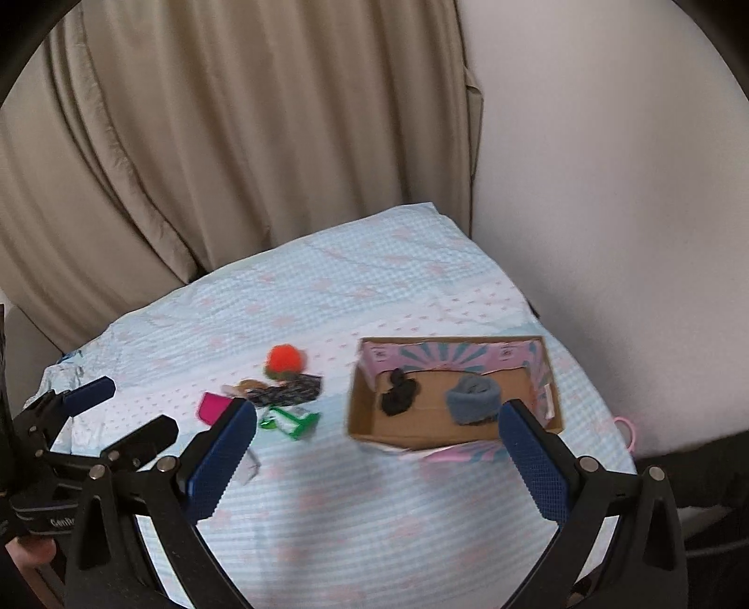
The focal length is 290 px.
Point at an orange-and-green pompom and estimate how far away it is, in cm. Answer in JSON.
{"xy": [283, 360], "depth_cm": 51.3}
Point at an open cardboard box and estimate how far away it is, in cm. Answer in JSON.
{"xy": [361, 417], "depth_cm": 42.4}
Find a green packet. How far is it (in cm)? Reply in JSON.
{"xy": [290, 422], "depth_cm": 44.8}
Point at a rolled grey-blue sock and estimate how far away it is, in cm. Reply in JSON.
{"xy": [473, 398], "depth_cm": 39.2}
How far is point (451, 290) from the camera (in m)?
0.620
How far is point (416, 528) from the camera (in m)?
0.337
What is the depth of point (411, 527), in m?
0.338
